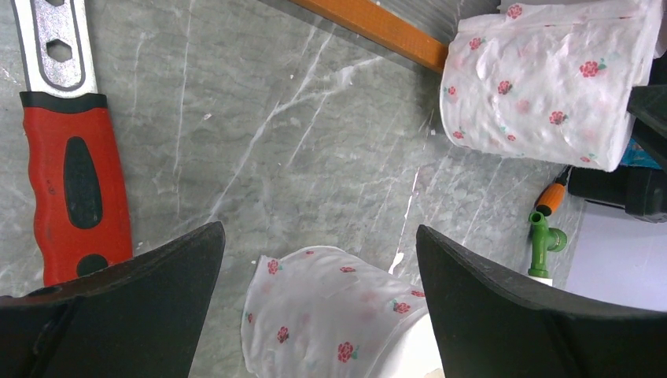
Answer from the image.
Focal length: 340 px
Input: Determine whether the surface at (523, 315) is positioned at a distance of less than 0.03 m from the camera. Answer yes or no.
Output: No.
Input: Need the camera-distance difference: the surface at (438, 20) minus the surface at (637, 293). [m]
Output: Roughly -0.346 m.
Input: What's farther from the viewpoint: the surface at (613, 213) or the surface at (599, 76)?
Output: The surface at (613, 213).
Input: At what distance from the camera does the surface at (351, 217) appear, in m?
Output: Roughly 0.281 m.
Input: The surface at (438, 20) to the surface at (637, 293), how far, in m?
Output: Roughly 0.698 m.
